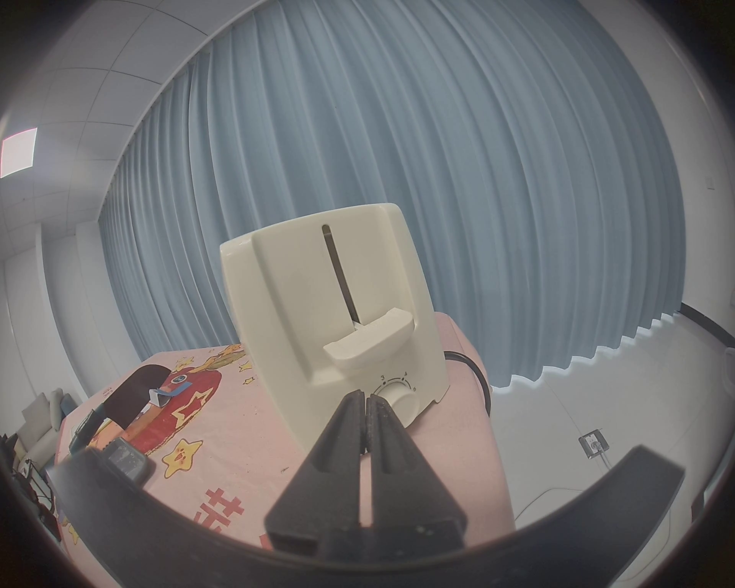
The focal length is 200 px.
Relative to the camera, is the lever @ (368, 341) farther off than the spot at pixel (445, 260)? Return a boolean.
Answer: False
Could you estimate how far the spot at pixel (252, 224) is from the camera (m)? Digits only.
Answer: 0.89
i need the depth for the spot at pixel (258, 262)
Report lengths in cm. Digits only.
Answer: 8
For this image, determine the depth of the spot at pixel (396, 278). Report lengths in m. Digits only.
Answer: 0.12
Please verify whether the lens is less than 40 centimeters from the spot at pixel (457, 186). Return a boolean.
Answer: False
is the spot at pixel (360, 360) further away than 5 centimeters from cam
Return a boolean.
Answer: True
